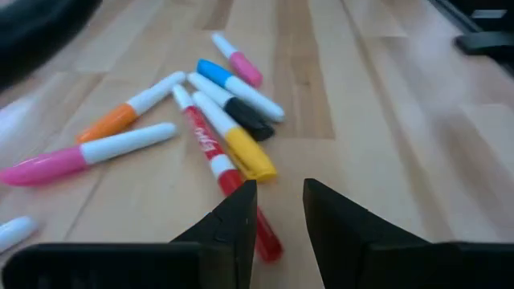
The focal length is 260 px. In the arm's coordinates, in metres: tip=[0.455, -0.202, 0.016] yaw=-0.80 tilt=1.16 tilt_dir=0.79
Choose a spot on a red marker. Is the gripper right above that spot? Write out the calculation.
Red marker: at (268, 246)
Where the gripper would land: (282, 217)
Gap right in the picture ≈ -0.006 m
Gap up in the picture ≈ -0.016 m
Picture right, in the arm's axes = (cos(yaw), sin(yaw)) = (cos(-0.80), sin(-0.80)) = (0.697, -0.717)
Picture up, in the arm's axes = (-sin(yaw), cos(yaw)) = (0.717, 0.697)
Move = gap right * picture right + gap up * picture up = -0.006 * (0.697, -0.717) + (-0.016) * (0.717, 0.697) = (-0.016, -0.007) m
New position = tip + move = (0.455, -0.202) + (-0.016, -0.007) = (0.439, -0.209) m
Length of the move = sqrt((-0.016)^2 + (-0.007)^2) = 0.017 m
Lined up (within 0.02 m)? 0.017 < 0.02, so yes
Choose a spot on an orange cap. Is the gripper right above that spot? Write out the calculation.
Orange cap: at (122, 116)
Where the gripper would land: (282, 217)
Gap right in the picture ≈ -0.096 m
Gap up in the picture ≈ 0.066 m
Picture right, in the arm's axes = (cos(yaw), sin(yaw)) = (cos(-0.80), sin(-0.80)) = (0.697, -0.717)
Picture up, in the arm's axes = (-sin(yaw), cos(yaw)) = (0.717, 0.697)
Move = gap right * picture right + gap up * picture up = -0.096 * (0.697, -0.717) + 0.066 * (0.717, 0.697) = (-0.020, 0.115) m
New position = tip + move = (0.455, -0.202) + (-0.020, 0.115) = (0.435, -0.087) m
Length of the move = sqrt((-0.020)^2 + 0.115^2) = 0.117 m
Lined up (within 0.02 m)? 0.117 >= 0.02, so no
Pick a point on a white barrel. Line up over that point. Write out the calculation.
White barrel: at (100, 149)
Where the gripper would land: (282, 217)
Gap right in the picture ≈ -0.097 m
Gap up in the picture ≈ 0.036 m
Picture right, in the arm's axes = (cos(yaw), sin(yaw)) = (cos(-0.80), sin(-0.80)) = (0.697, -0.717)
Picture up, in the arm's axes = (-sin(yaw), cos(yaw)) = (0.717, 0.697)
Move = gap right * picture right + gap up * picture up = -0.097 * (0.697, -0.717) + 0.036 * (0.717, 0.697) = (-0.042, 0.095) m
New position = tip + move = (0.455, -0.202) + (-0.042, 0.095) = (0.413, -0.107) m
Length of the move = sqrt((-0.042)^2 + 0.095^2) = 0.104 m
Lined up to begin with (within 0.02 m)? 0.104 >= 0.02, so no
